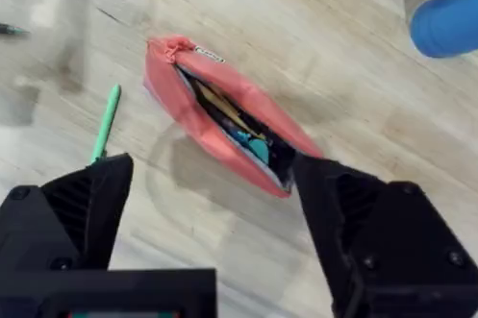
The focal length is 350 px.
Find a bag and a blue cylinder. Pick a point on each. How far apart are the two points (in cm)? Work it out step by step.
Bag: at (224, 111), depth: about 40.7 cm
Blue cylinder: at (464, 20), depth: about 36.1 cm
Offset across the image: about 26.0 cm
Depth offset = 40.7 - 36.1 = 4.6 cm
Total distance = sqrt(offset across the image^2 + depth offset^2) = sqrt(26.0^2 + 4.6^2) = 26.4 cm
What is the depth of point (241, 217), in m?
0.453
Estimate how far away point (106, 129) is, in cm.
43.0
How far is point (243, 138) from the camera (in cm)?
40.9
